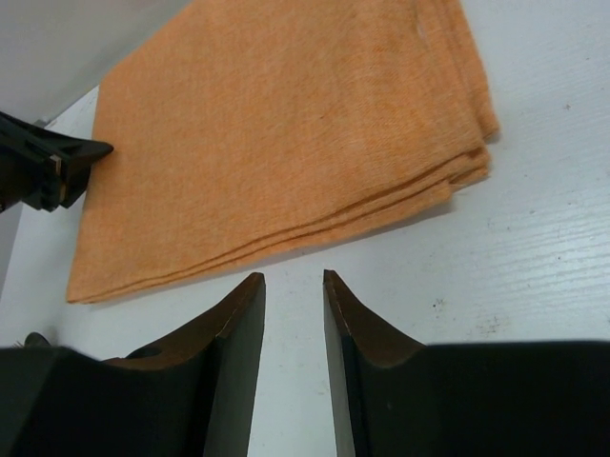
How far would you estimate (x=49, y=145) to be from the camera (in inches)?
15.82

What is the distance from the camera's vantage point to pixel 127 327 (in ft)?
1.275

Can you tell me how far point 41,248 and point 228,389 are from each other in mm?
610

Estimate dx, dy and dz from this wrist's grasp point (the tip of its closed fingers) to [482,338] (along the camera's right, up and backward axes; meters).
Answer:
(0.103, -0.040, -0.058)

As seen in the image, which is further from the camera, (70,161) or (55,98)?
(55,98)

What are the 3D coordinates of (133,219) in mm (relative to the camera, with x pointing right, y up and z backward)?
(-191, 13, -415)

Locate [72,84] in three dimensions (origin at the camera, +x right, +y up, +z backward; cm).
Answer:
(-40.9, 25.7, -65.1)

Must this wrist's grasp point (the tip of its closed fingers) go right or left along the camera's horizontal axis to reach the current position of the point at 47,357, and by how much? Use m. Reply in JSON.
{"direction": "left", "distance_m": 0.018}

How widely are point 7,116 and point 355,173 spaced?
1.285 feet

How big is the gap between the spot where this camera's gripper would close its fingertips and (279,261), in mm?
152

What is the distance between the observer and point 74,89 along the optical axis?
66.5 centimetres

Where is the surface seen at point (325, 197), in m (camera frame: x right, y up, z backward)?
(0.013, 0.023, -0.263)

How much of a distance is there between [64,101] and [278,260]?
64.2 centimetres

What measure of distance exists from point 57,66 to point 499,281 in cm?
72.4

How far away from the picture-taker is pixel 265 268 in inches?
12.06

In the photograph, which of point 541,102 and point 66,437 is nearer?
point 66,437

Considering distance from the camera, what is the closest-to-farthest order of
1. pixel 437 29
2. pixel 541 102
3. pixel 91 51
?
pixel 541 102 → pixel 437 29 → pixel 91 51

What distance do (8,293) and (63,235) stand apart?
0.541 ft

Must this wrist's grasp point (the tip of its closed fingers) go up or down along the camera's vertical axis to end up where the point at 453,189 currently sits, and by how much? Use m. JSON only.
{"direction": "up", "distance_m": 0.045}

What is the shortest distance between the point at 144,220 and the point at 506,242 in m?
0.347

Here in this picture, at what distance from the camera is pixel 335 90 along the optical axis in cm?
29.3

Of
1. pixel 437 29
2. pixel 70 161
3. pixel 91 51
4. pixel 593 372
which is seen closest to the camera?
pixel 593 372

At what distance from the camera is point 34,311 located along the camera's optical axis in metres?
0.517

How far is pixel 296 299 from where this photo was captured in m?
0.281

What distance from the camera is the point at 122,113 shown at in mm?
484

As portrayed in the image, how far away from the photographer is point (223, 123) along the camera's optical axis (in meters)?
0.373

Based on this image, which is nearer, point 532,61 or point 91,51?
point 532,61
